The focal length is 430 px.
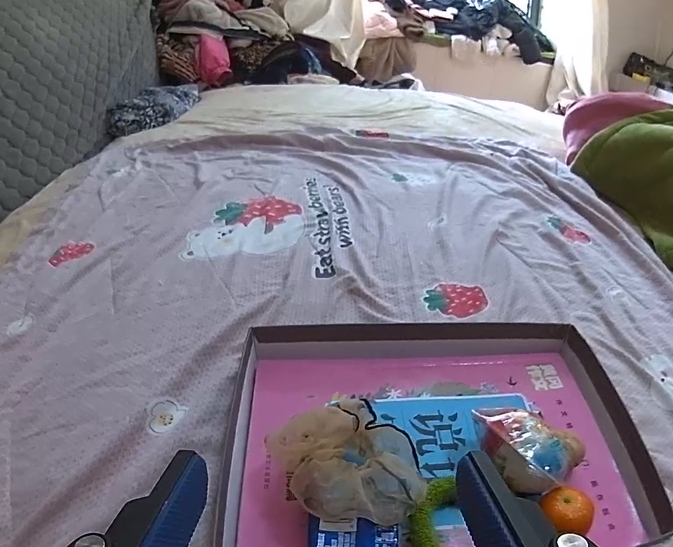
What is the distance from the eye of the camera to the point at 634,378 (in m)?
0.34

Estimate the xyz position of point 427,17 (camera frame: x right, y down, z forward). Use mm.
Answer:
(571, -1682, 2423)

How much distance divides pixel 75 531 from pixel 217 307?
0.25 meters

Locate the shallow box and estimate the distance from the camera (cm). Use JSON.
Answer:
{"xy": [600, 394], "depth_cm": 31.0}

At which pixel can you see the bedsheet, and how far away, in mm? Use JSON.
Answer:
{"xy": [173, 296], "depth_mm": 429}

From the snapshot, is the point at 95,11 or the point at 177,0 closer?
the point at 95,11

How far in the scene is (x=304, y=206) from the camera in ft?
1.97

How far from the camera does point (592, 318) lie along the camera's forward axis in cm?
42.6

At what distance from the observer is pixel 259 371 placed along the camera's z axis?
350mm

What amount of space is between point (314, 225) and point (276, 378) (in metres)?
0.26

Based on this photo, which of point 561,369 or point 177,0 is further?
point 177,0

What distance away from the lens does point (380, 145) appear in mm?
822

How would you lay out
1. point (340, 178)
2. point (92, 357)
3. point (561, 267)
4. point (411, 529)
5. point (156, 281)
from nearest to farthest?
point (411, 529)
point (92, 357)
point (156, 281)
point (561, 267)
point (340, 178)

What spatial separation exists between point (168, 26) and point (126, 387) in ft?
5.77

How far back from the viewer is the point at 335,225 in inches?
21.91

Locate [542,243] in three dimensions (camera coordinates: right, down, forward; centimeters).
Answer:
(28.0, -4.9, 54.9)

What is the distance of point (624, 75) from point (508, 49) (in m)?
0.88

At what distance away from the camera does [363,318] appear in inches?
16.49

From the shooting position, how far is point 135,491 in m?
0.24
